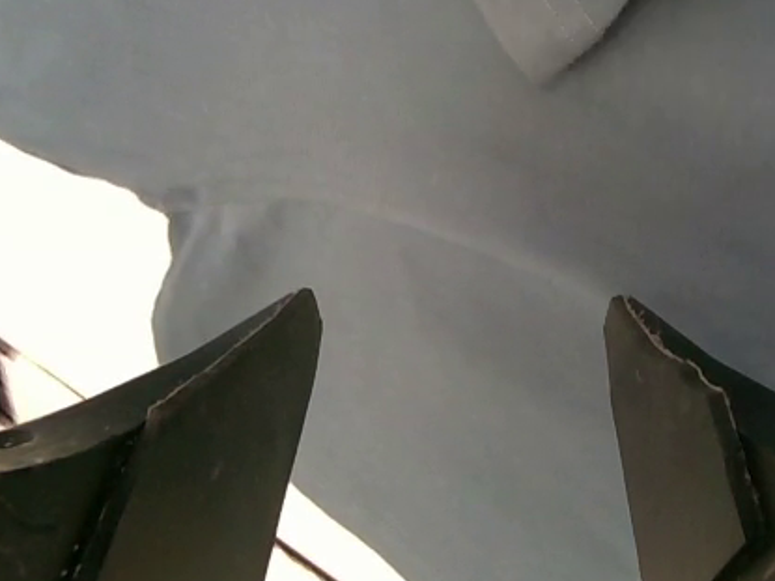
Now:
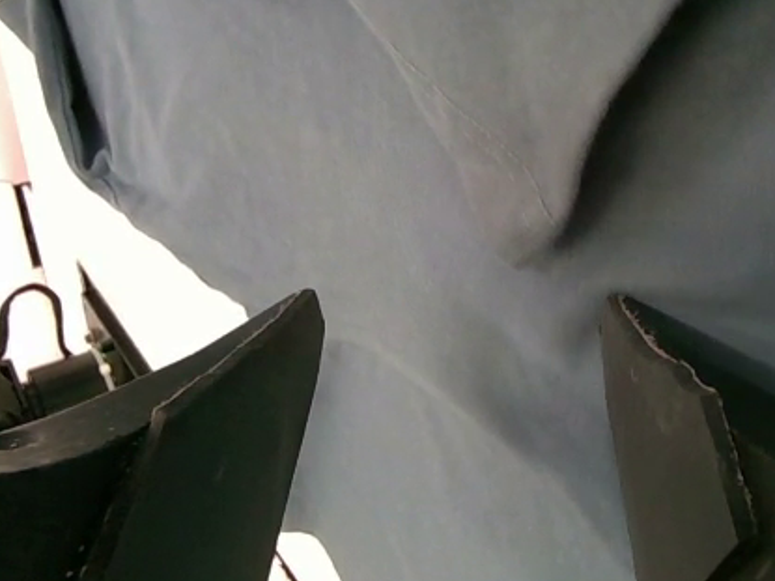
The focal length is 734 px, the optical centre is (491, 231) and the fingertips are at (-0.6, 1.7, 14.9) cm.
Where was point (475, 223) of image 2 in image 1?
[482, 49]
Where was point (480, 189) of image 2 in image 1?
[501, 12]
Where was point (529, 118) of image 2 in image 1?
out of view
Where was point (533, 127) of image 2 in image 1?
out of view
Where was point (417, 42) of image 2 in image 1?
out of view
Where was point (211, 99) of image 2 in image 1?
out of view
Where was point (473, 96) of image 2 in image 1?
out of view
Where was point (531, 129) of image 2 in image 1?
out of view
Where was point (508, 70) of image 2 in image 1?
out of view
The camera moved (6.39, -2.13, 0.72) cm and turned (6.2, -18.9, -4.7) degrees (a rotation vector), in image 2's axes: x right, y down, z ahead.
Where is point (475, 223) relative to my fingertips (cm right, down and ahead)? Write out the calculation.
In image 1: (482, 49)
Lens distortion: small
Without the rotation = (482, 49) rotated by (-6.2, 18.9, 4.7) degrees = (742, 135)
Parallax in x = 742 − 475 = 267 px
Pixels from centre = 742 − 491 = 251 px
Depth = (focal length × move right − pixels from centre × move ahead) ÷ parallax = (734 × 6.39 − 251 × 0.72) ÷ 267 = (4690.26 − 180.72) ÷ 267 = 4509.54 ÷ 267 = 16.9 cm
Right of the camera = (x − centre x) × depth ÷ focal length = (475 − 491) × 16.9 ÷ 734 = -0.4 cm
Down from the camera = (y − centre y) × depth ÷ focal length = (223 − 231) × 16.9 ÷ 734 = -0.2 cm
Offset = (right, down, depth) − fingertips = (-0.4, -0.2, 16.9) − (-0.6, 1.7, 14.9) = (0.2, -1.9, 2.0) cm
Between the fingers? no
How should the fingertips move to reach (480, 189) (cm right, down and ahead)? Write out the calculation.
In image 1: (501, 12)
Lens distortion: small
Without the rotation = (501, 12) rotated by (-6.2, 18.9, 4.7) degrees = (766, 97)
Parallax in x = 766 − 480 = 286 px
Pixels from centre = 766 − 491 = 275 px
Depth = (focal length × move right − pixels from centre × move ahead) ÷ parallax = (734 × 6.39 − 275 × 0.72) ÷ 286 = (4690.26 − 198) ÷ 286 = 4492.26 ÷ 286 = 15.7 cm
Right of the camera = (x − centre x) × depth ÷ focal length = (480 − 491) × 15.7 ÷ 734 = -0.2 cm
Down from the camera = (y − centre y) × depth ÷ focal length = (189 − 231) × 15.7 ÷ 734 = -0.9 cm
Offset = (right, down, depth) − fingertips = (-0.2, -0.9, 15.7) − (-0.6, 1.7, 14.9) = (0.4, -2.6, 0.8) cm
Between the fingers? no
